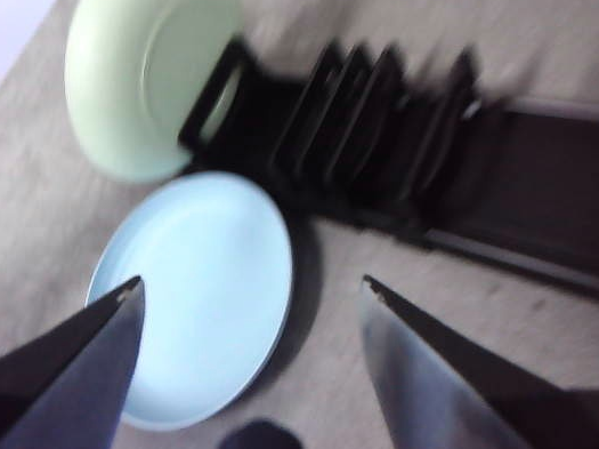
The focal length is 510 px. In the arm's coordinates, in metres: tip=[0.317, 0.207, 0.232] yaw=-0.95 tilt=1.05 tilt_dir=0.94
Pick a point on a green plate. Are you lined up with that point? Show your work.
Green plate: at (147, 48)
Spot straight below the gripper: (435, 427)
Error right in the image ≈ -0.114 m
Error up in the image ≈ 0.218 m
Image right, in the arm's axes = (cos(yaw), sin(yaw)) = (cos(-0.95), sin(-0.95)) = (0.582, -0.813)
Image up, in the arm's axes = (-sin(yaw), cos(yaw)) = (0.813, 0.582)
Move = error right * image right + error up * image up = -0.114 * (0.582, -0.813) + 0.218 * (0.813, 0.582) = (0.111, 0.220) m
New position = tip + move = (0.317, 0.207) + (0.111, 0.220) = (0.428, 0.427) m
Length of the move = sqrt(0.111^2 + 0.220^2) = 0.246 m
Lined up (within 0.02 m)? 0.246 >= 0.02, so no
